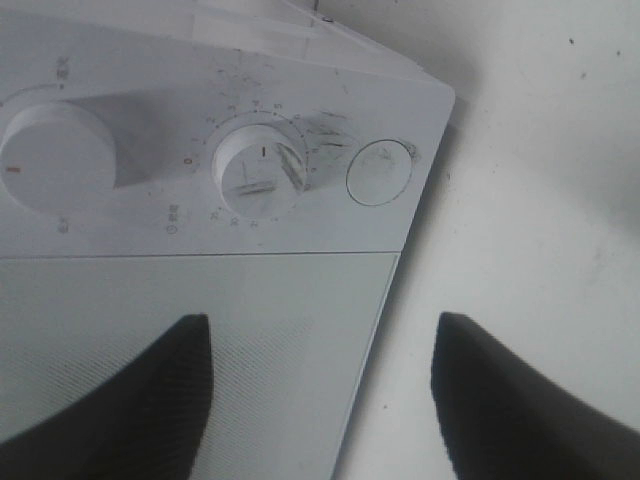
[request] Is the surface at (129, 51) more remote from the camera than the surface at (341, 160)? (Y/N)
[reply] N
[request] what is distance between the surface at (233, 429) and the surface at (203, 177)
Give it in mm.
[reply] around 165 mm
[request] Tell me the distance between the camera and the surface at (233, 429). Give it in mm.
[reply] around 297 mm
